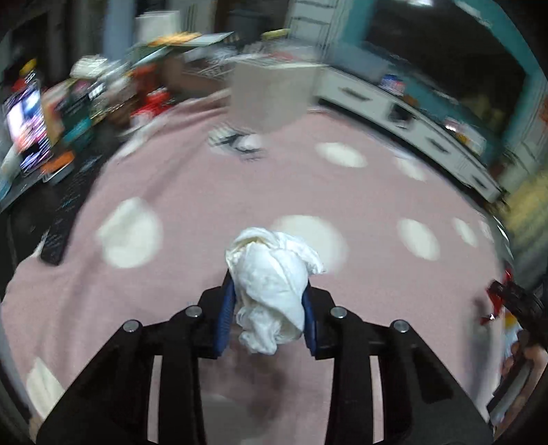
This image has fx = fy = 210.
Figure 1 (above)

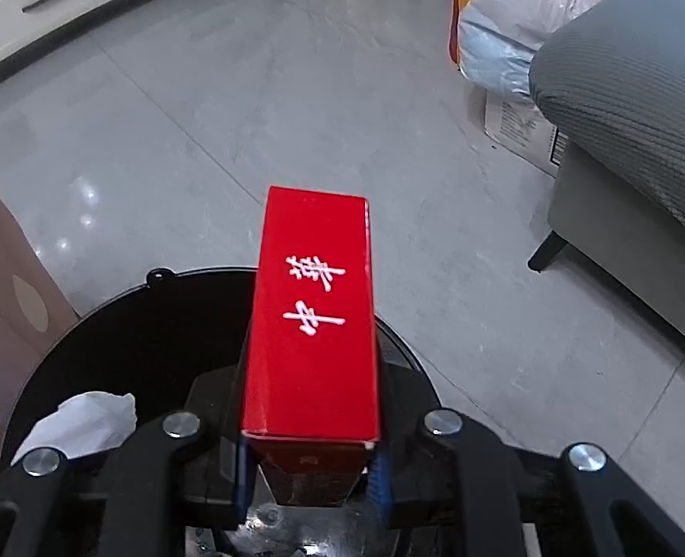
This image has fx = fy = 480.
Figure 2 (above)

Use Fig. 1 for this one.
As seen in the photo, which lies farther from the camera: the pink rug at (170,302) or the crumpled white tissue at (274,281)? It's the pink rug.
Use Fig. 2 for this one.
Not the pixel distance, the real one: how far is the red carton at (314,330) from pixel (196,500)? Looks like 38 millimetres.
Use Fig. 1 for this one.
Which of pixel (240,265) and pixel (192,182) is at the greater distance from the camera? Pixel (192,182) is the farther one.
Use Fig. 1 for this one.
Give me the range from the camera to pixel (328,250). Roughly 219 millimetres.
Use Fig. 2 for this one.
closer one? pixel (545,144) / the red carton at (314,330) The red carton at (314,330) is nearer the lens.
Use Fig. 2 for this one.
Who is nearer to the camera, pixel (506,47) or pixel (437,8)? Looks like pixel (506,47).
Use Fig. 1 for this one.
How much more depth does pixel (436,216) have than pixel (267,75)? Pixel (436,216) is farther by 62 millimetres.
